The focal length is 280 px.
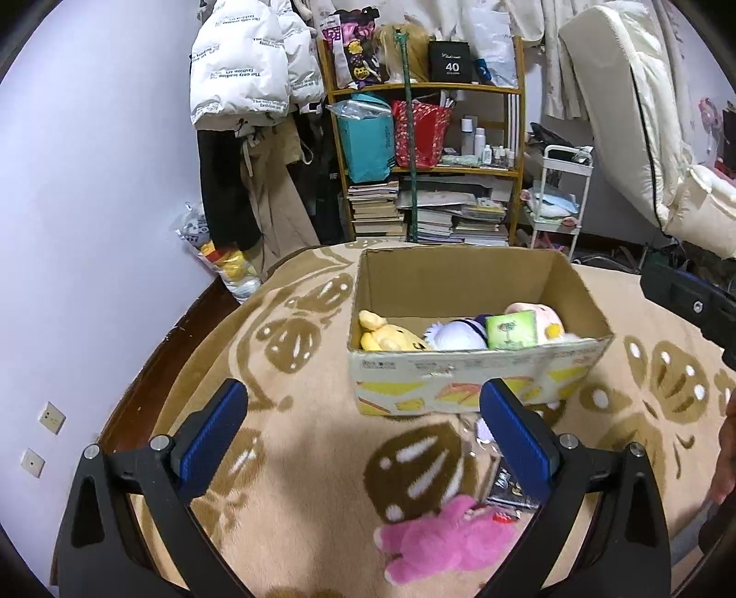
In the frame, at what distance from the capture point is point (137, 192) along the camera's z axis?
0.718 metres

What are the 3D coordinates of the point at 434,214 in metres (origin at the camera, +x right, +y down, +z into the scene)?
(0.279, -0.344, 1.075)

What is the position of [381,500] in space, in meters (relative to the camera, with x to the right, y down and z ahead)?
(0.015, 0.186, 0.215)

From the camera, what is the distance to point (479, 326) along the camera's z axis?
0.961 feet

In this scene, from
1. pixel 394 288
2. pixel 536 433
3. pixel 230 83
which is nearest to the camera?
pixel 536 433

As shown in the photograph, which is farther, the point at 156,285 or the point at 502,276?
the point at 156,285

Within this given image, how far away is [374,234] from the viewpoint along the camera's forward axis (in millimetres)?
1156

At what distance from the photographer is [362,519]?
0.666 feet

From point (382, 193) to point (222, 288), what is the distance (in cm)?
84.1

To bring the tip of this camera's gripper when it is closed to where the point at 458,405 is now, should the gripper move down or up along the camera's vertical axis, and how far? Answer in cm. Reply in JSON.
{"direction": "down", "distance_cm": 6.7}

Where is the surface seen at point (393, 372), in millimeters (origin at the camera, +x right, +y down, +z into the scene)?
(23, 57, 218)

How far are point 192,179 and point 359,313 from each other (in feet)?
3.581

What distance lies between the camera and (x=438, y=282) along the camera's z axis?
331mm

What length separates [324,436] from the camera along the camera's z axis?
0.272m

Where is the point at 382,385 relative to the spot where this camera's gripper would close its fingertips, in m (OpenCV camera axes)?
(0.015, 0.038, 0.103)

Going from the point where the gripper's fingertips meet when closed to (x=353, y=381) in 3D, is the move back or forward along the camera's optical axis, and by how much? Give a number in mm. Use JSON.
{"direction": "forward", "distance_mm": 102}

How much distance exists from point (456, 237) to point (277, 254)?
0.746 meters

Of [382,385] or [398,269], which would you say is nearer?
[382,385]

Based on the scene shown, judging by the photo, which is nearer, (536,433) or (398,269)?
(536,433)

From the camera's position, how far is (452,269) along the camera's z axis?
0.318m

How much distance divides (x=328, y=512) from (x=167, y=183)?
115.4 cm

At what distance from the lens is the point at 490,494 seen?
189mm

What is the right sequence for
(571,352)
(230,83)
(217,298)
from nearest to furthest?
(571,352)
(230,83)
(217,298)

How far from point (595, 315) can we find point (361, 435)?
0.886 feet

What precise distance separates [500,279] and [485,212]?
0.838 metres

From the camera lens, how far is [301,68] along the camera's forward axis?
2.120ft

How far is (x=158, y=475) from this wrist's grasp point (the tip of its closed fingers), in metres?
0.099
